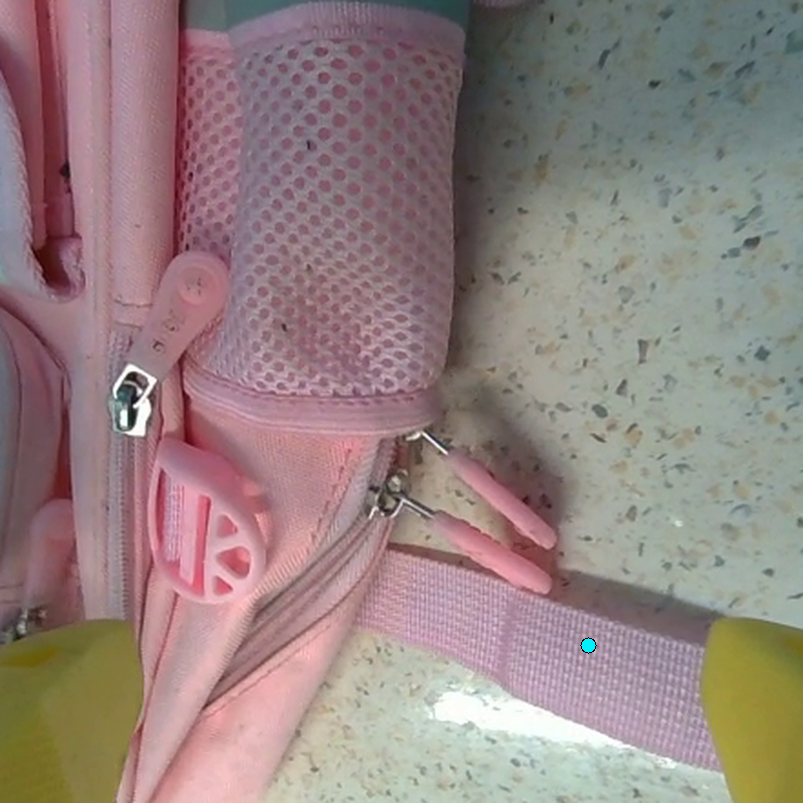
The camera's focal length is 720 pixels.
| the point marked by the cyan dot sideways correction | 38 mm to the right |
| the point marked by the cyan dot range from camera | 156 mm |
